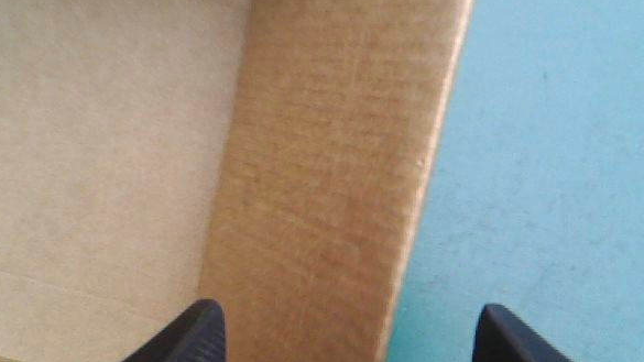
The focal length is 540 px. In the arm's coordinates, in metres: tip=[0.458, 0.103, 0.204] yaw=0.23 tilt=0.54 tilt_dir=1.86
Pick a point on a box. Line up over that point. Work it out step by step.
Box: at (132, 209)
Going straight down, the gripper lands at: (352, 318)
Error right in the image ≈ -0.099 m
Error up in the image ≈ 0.046 m
Image right, in the arm's axes = (cos(yaw), sin(yaw)) = (cos(0.23), sin(0.23)) = (0.974, 0.228)
Image up, in the arm's axes = (-sin(yaw), cos(yaw)) = (-0.228, 0.974)
Move = error right · image right + error up · image up = -0.099 · (0.974, 0.228) + 0.046 · (-0.228, 0.974) = (-0.107, 0.022) m
Goal = tip + move = (0.458, 0.103) + (-0.107, 0.022) = (0.351, 0.125) m
Distance to move = √((-0.107)² + 0.022²) = 0.109 m
Lined up before moving (within 0.02 m)? 0.109 ≥ 0.02, so no
